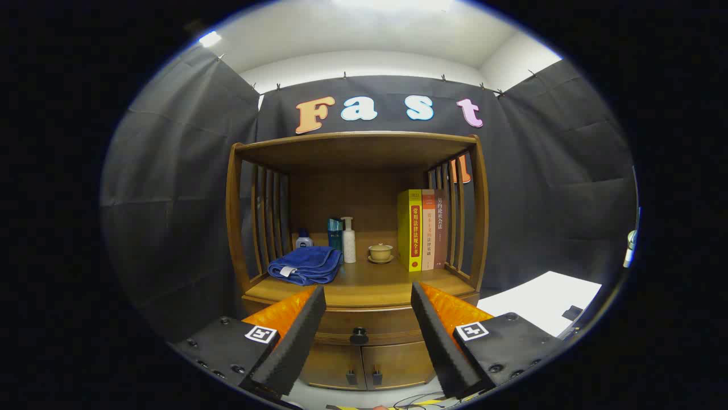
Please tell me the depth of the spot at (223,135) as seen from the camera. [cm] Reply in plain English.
About 71.3cm.
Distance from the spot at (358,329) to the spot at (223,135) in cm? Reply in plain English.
Roughly 119.0cm in a straight line.
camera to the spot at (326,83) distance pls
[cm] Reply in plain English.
The spot at (326,83) sits about 97.7cm away.
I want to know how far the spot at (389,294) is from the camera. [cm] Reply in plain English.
Roughly 38.1cm.
